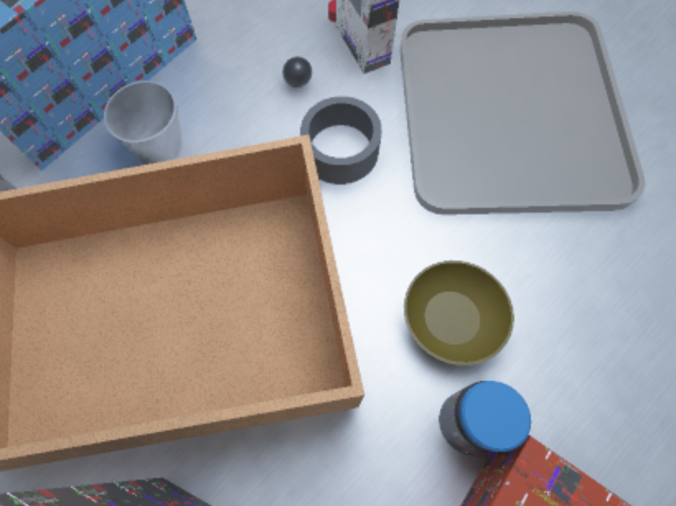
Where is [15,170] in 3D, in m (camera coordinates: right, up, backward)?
(-0.424, 0.108, -0.668)

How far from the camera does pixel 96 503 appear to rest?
0.343 m

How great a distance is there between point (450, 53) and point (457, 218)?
241 millimetres

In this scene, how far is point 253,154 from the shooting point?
21.47 inches

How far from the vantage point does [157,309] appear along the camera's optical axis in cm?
60.4

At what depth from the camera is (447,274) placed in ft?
1.990

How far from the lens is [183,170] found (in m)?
0.546

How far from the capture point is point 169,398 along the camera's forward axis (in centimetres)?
57.1

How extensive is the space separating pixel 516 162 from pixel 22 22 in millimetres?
575

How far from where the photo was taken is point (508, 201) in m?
0.638

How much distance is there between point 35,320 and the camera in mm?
597

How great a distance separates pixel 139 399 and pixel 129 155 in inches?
12.17

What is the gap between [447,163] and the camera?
672 mm

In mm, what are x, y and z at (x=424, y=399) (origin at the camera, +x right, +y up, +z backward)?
(87, -150, -578)

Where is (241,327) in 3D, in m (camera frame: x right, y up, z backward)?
(-0.107, -0.082, -0.598)
